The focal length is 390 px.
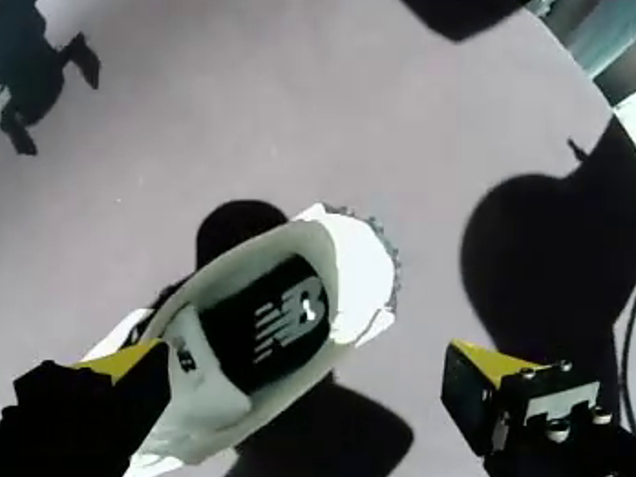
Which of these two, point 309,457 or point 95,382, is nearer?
point 95,382

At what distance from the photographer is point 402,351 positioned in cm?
25.4

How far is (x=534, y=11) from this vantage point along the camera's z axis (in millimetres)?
661

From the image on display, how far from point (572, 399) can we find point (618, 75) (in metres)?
0.689

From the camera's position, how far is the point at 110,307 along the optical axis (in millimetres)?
274

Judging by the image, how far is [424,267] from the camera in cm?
25.5

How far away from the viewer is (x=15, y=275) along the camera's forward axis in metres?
0.285

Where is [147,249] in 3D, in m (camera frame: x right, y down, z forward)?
(-0.129, 0.010, 0.274)

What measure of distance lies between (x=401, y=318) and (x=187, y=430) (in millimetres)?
154

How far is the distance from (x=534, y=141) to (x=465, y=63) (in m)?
0.080

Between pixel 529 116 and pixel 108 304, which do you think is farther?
pixel 108 304

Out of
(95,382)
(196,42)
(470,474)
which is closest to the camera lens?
(95,382)

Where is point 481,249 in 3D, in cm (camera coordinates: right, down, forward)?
(11.3, 0.9, 25.2)

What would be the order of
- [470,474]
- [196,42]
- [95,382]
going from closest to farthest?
[95,382], [470,474], [196,42]

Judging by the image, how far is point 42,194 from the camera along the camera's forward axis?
0.940ft

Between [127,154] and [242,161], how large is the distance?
0.101 meters

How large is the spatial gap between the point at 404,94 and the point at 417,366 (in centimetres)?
19.4

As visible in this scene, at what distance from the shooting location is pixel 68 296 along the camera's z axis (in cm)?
27.8

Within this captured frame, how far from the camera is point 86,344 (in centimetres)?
27.4

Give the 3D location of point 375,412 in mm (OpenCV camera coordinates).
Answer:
(41, 123, 253)

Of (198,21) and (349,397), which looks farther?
(198,21)

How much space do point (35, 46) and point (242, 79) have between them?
26.7 centimetres

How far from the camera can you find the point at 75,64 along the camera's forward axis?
29.2 centimetres
